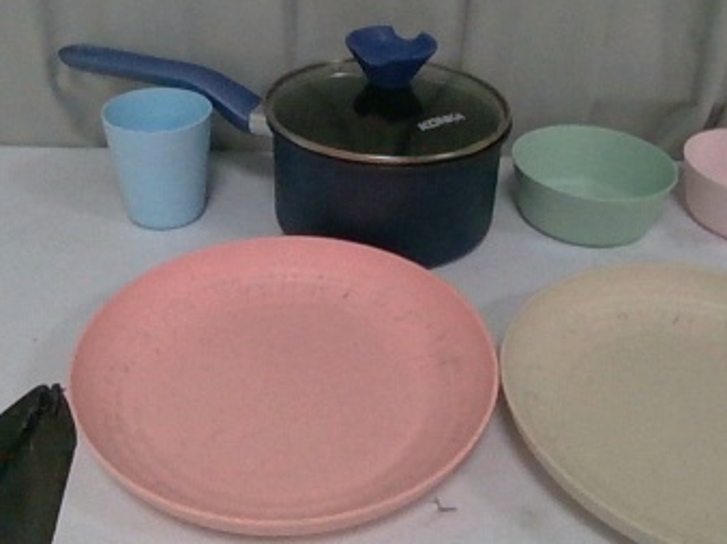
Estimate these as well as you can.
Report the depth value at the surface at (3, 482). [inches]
About 3.2 inches from the camera.
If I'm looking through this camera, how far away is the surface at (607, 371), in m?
0.496 meters from the camera.
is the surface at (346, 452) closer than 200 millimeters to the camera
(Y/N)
N
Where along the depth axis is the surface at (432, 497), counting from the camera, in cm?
Roughly 42.5 centimeters.
